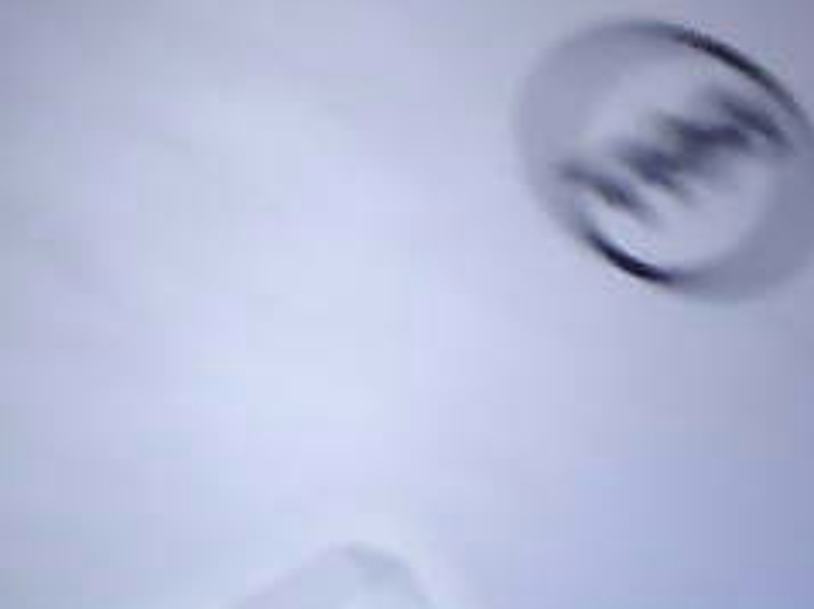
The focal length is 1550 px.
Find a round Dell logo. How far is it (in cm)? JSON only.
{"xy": [668, 148], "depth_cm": 22.3}
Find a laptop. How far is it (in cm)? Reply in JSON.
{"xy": [442, 357], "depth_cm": 21.2}
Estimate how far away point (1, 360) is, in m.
0.207
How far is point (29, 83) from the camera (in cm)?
21.5
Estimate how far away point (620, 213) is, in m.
0.220
